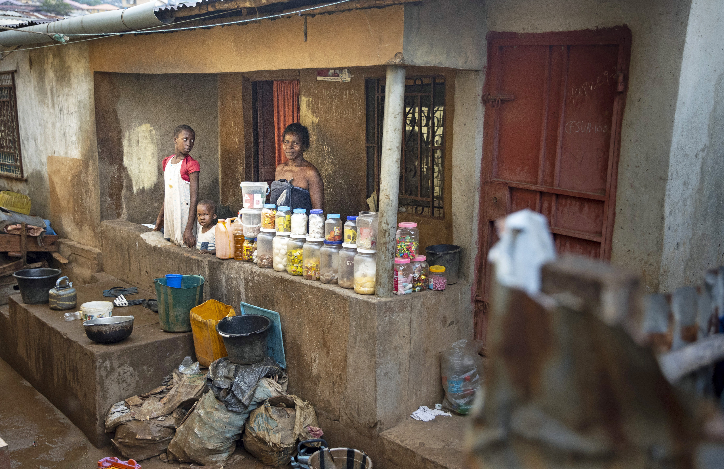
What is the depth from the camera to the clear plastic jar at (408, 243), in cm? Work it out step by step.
Edges: (407, 221), (406, 258)
True size parallel to the image plane ≈ 28.3 cm
Size in pixels = sqrt((407 - 406)^2 + (258 - 221)^2) = 37 px
Focal length ≈ 580 px
Distance from the camera = focal length * true size / size in pixels = 580 * 28.3 / 37 = 443.6 cm
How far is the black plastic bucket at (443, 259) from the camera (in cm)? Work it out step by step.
Edges: (447, 244), (447, 284)
True size parallel to the image plane ≈ 32.9 cm
Size in pixels = 284 - 244 = 40 px
Distance from the camera = focal length * true size / size in pixels = 580 * 32.9 / 40 = 477.1 cm
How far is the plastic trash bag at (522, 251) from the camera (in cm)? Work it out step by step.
Edges: (536, 212), (507, 286)
True size parallel to the image plane ≈ 16.7 cm
Size in pixels = sqrt((536 - 507)^2 + (286 - 212)^2) = 79 px
Distance from the camera = focal length * true size / size in pixels = 580 * 16.7 / 79 = 122.6 cm
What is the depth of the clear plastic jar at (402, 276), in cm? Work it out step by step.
Edges: (402, 258), (402, 294)
True size parallel to the image plane ≈ 27.9 cm
Size in pixels = 294 - 258 = 36 px
Distance from the camera = focal length * true size / size in pixels = 580 * 27.9 / 36 = 449.5 cm
